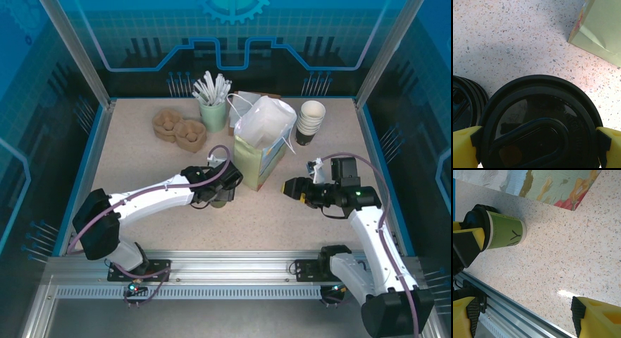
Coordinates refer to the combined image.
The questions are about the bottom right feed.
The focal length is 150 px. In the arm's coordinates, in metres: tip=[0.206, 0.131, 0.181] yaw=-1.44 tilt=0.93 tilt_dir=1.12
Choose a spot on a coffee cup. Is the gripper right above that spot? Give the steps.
Coffee cup: at (503, 233)
Spot straight below the gripper: (615, 272)
Error right in the image ~ -0.178 m
Error up in the image ~ 0.064 m
Image right, in the arm's axes = (cos(yaw), sin(yaw)) = (cos(-1.44), sin(-1.44)) = (0.130, -0.991)
Image up, in the arm's axes = (-sin(yaw), cos(yaw)) = (0.991, 0.130)
Move = error right * image right + error up * image up = -0.178 * (0.130, -0.991) + 0.064 * (0.991, 0.130) = (0.040, 0.185) m
Target = tip + move = (0.206, 0.131) + (0.040, 0.185) = (0.246, 0.316) m
Distance to move = sqrt(0.040**2 + 0.185**2) = 0.189 m
Lined up (within 0.02 m)? 0.189 >= 0.02, so no
